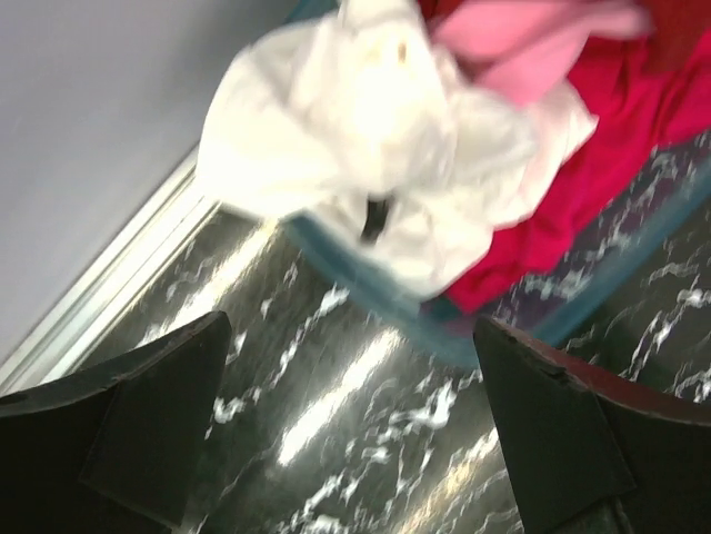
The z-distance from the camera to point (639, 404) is 0.07 meters.
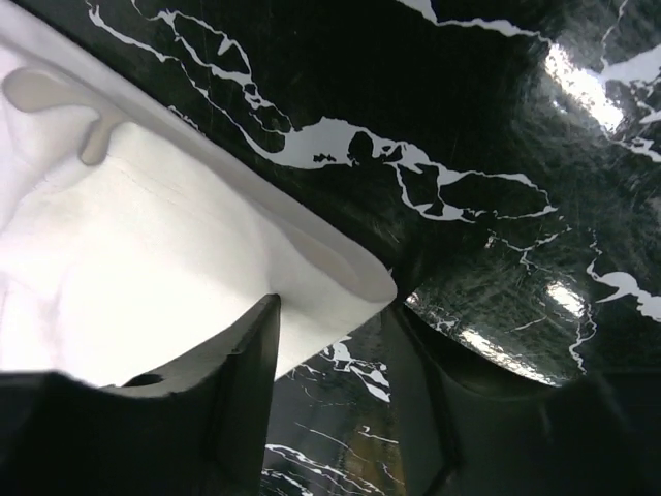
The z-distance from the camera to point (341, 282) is 0.13 meters.
